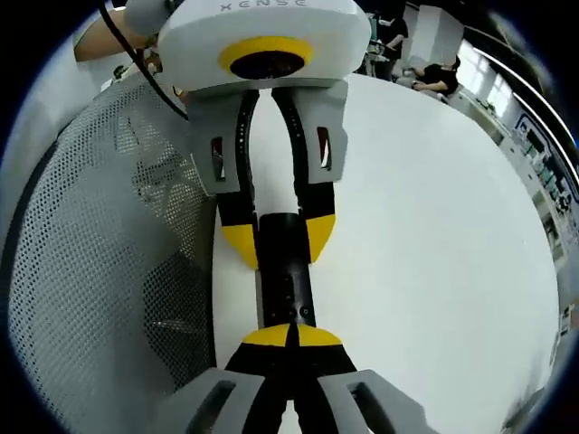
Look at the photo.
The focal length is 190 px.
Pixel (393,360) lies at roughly 0.121 m from the camera.
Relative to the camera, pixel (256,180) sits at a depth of 0.205 m.
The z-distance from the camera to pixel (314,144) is 0.105 m.
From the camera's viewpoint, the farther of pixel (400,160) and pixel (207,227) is pixel (400,160).
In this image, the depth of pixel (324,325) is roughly 0.139 m.
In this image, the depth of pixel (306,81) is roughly 0.075 m.
